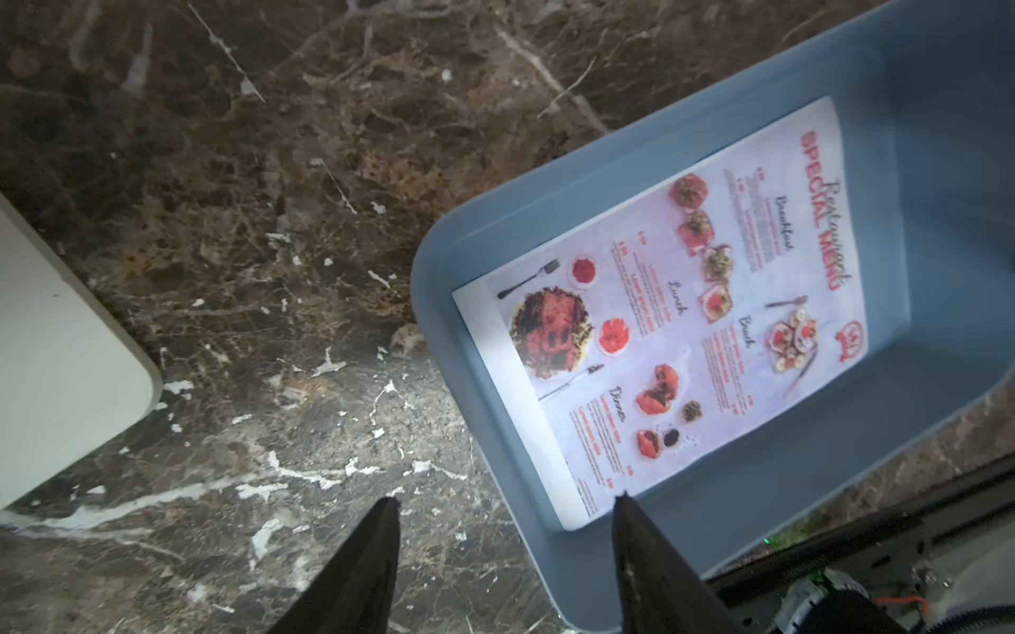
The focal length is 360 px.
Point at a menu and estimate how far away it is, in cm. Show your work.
Location: (661, 328)
Endpoints: (508, 413), (852, 232)
Size in pixels = √((852 - 508)² + (413 - 232)²) = 389 px
True size ≈ 20.8 cm
Distance from the camera = focal length · true size / size in pixels = 360 · 20.8 / 389 = 19.2 cm
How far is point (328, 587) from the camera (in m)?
0.065
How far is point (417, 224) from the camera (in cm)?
15.1
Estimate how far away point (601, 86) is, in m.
0.156
